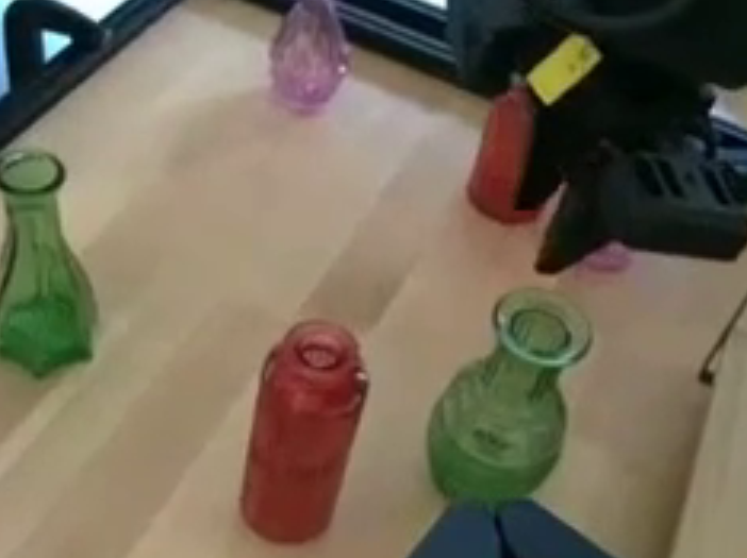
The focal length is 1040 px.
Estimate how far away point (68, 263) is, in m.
0.569
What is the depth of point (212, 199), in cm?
71.7
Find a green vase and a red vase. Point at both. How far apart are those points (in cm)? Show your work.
Green vase: at (496, 419), depth ≈ 53.8 cm
Red vase: at (304, 412), depth ≈ 47.7 cm
Difference across the image ≈ 9.5 cm
Depth difference = 53.8 − 47.7 = 6.1 cm
Distance = √(difference across the image² + depth difference²) = √(9.5² + 6.1²) = 11.3 cm
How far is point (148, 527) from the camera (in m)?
0.544
